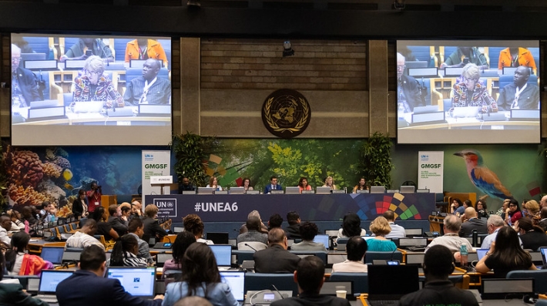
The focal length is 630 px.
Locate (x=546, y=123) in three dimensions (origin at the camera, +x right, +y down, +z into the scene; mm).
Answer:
(8167, -875, 18750)

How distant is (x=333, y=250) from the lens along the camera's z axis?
30.6ft

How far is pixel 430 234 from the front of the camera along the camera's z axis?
990 cm

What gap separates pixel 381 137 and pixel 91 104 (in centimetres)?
813

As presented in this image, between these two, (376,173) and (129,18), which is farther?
(376,173)

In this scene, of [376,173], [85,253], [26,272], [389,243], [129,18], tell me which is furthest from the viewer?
[376,173]

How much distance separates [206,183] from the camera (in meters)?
17.6

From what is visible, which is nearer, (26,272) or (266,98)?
(26,272)

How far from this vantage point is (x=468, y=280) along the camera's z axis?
5.92 m

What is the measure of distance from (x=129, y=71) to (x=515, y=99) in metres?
11.0

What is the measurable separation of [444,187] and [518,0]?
221 inches

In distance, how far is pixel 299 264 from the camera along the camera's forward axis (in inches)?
140

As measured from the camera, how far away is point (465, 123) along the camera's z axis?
711 inches

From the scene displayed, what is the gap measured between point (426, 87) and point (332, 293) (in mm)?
13622

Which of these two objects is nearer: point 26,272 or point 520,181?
point 26,272

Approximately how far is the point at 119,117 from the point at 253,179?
160 inches

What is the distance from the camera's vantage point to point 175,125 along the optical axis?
58.1ft

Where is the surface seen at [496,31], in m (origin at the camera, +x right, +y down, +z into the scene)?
(5.74, -3.11, 16.14)

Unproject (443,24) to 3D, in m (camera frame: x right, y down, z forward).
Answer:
(4.28, -3.24, 15.79)

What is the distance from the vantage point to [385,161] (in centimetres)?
1786

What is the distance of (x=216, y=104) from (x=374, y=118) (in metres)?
4.59

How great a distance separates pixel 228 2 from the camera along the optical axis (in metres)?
18.3

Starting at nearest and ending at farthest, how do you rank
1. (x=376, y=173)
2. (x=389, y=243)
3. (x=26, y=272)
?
(x=26, y=272) → (x=389, y=243) → (x=376, y=173)
